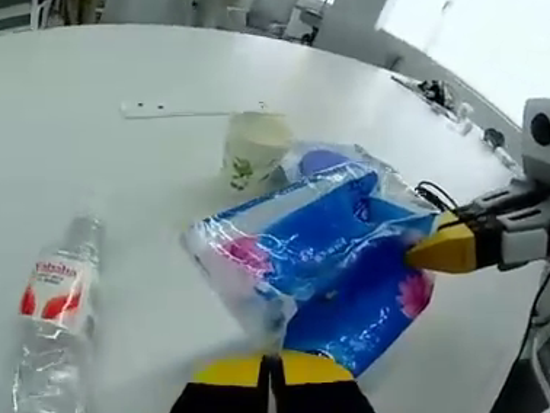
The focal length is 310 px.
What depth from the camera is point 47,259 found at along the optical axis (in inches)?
6.33

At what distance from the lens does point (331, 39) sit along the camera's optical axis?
285.6 cm

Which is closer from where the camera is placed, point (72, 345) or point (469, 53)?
point (72, 345)

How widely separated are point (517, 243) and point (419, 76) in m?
2.595

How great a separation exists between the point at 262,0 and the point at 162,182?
3096mm

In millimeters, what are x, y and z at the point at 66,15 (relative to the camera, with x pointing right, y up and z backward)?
(-1746, 1632, -1751)

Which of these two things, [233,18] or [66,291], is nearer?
[66,291]

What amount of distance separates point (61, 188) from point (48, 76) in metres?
0.333

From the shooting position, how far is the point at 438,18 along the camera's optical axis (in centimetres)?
195.5

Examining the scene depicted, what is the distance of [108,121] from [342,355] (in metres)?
0.409

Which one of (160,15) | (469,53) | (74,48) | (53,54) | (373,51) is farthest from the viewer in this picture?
(373,51)

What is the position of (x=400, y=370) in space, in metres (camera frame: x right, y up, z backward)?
(0.124, -0.159, -0.251)

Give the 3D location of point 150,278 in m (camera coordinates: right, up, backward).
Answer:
(-0.106, -0.061, -0.241)

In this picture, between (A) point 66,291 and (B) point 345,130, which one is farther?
(B) point 345,130

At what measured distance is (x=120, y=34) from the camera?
26.19 inches

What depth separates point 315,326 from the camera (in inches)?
5.35

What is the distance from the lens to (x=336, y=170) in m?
0.194

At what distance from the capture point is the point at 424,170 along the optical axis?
0.618 meters

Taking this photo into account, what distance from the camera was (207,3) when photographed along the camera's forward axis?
9.804ft

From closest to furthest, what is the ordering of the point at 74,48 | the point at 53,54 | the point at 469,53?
1. the point at 53,54
2. the point at 74,48
3. the point at 469,53

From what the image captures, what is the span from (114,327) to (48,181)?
0.616 ft

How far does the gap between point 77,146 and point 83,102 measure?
0.122 metres

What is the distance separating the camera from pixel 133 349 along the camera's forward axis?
0.192 metres
